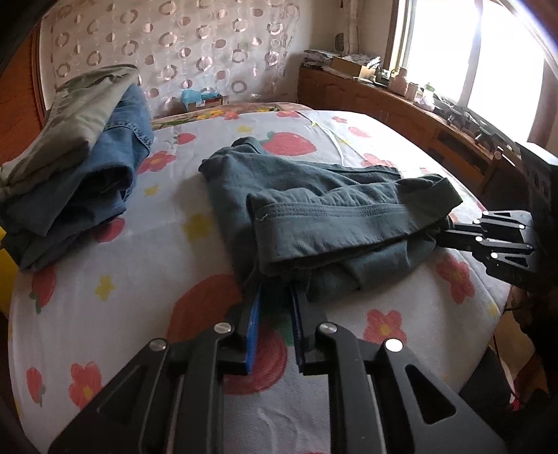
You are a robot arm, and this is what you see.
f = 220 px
(1) Camera-wise, the surface at column 327, row 156 or the surface at column 242, row 49, which is closer?
Solution: the surface at column 327, row 156
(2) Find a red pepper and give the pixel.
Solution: This photo doesn't show any red pepper.
(3) Looking at this photo, is the surface at column 237, row 345 or the surface at column 215, row 105 farther from where the picture was taken?
Solution: My answer is the surface at column 215, row 105.
